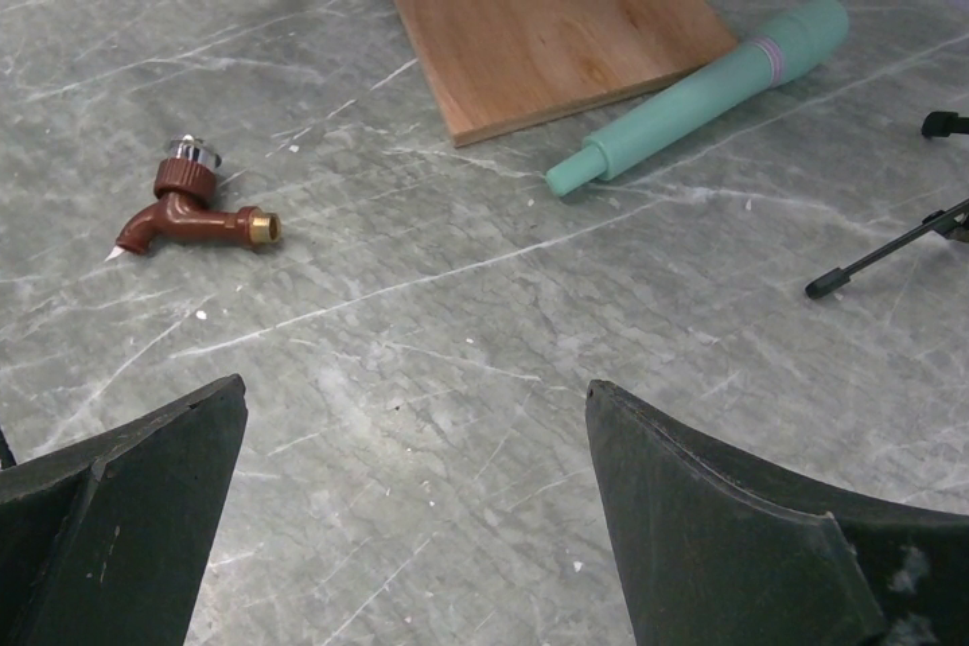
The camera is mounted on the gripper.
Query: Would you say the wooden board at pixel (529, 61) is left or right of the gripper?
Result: Right
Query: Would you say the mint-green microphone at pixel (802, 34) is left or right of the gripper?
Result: Right
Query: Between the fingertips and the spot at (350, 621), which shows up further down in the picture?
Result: The spot at (350, 621)
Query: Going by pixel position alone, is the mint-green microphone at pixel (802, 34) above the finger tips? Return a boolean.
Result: True
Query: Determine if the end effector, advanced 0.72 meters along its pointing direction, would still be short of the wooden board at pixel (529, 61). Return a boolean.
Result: False
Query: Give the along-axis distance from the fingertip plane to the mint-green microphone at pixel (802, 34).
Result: Approx. 311 millimeters
